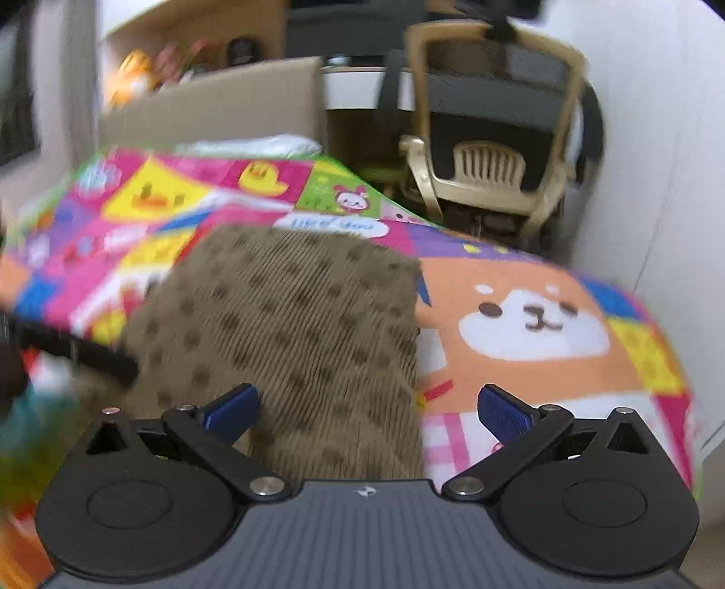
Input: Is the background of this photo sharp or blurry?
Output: Somewhat blurry
Input: Camera-to-spot at pixel 239,127 range? Measure in metres. Return JSON.
Output: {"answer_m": 1.135}
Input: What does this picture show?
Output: A black gripper is in front of a brown dotted cloth item lying on a colorful cartoon-patterned cover, with a chair in the background.
Input: What is the distance between the camera and the spot at pixel 542,311? Measure in metres. Return JSON.
Output: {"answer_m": 0.259}
Input: What's the camera depth reading for the point at 213,104? Measure in metres. Return JSON.
Output: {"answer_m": 1.083}
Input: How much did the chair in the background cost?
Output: I can't tell the chair's price from a photo.
Input: Distance of the spot at pixel 369,33 from the lens? Measure in metres. Return JSON.
Output: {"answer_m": 1.195}
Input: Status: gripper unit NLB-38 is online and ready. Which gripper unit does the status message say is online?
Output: The gripper unit that is online is NLB-38.
